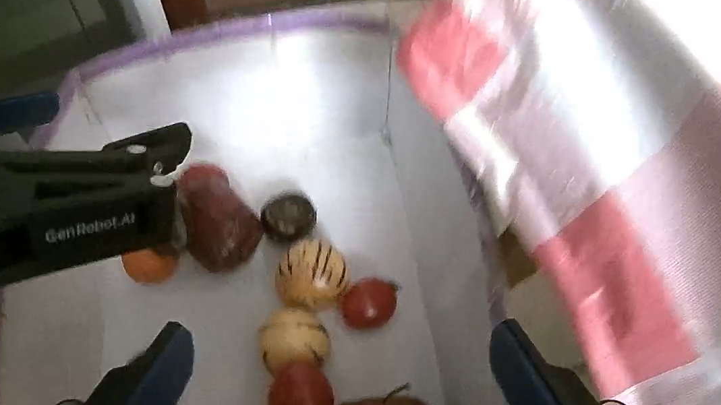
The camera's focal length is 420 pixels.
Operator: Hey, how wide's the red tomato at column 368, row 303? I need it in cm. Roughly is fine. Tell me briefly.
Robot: Around 4 centimeters, I'd say.
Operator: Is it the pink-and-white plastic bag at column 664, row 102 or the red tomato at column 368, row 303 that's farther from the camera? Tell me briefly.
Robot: The more distant is the red tomato.
